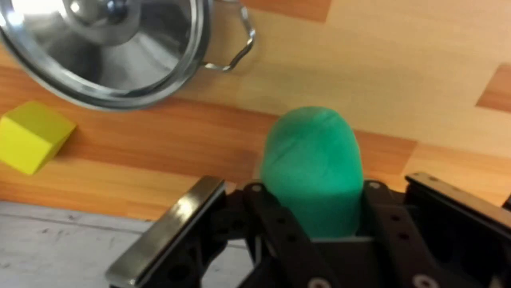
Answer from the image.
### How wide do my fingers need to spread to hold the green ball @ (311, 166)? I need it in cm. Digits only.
4.3

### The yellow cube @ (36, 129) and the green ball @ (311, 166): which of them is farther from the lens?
yellow cube

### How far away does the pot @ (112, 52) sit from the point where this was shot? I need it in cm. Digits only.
15.6

